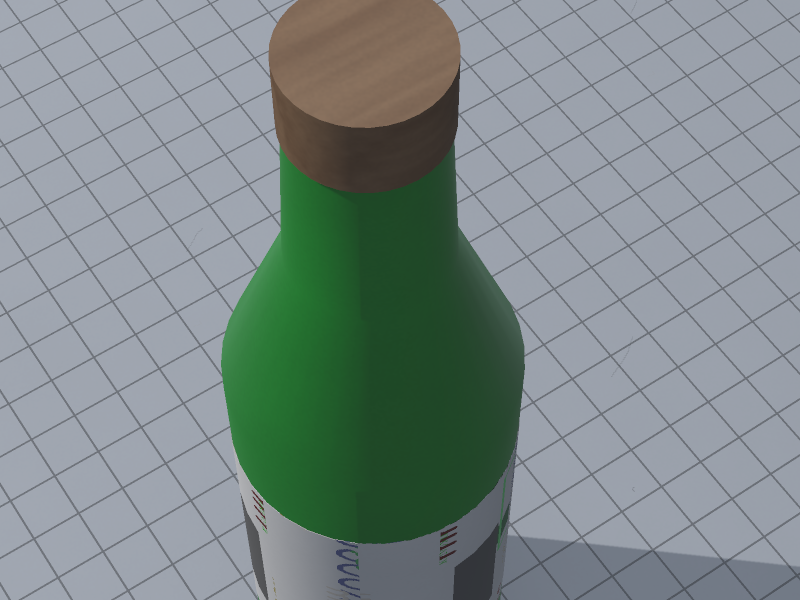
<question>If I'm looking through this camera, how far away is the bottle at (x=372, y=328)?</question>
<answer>about 33.3 cm</answer>
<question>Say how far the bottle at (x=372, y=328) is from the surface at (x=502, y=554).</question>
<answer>about 11.3 cm</answer>
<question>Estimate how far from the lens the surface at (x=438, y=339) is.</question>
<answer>about 34.0 cm</answer>
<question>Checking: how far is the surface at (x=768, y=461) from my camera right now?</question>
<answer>about 51.6 cm</answer>
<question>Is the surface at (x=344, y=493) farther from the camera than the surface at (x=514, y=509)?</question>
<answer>no</answer>
